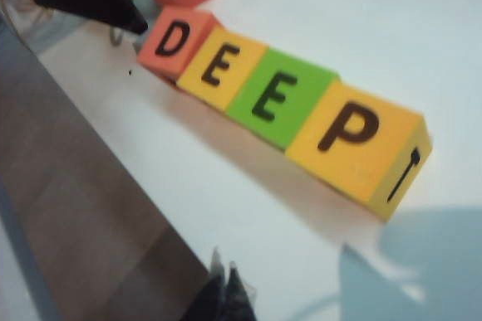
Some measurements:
Which side of the frame should the arm head for if it wants to touch the yellow cube @ (x=366, y=145): right or left? Answer: Right.
If a tool sweeps the yellow cube @ (x=366, y=145) rightward in the camera image, does the yellow cube @ (x=366, y=145) get closer to the green cube @ (x=278, y=96)? Answer: No.
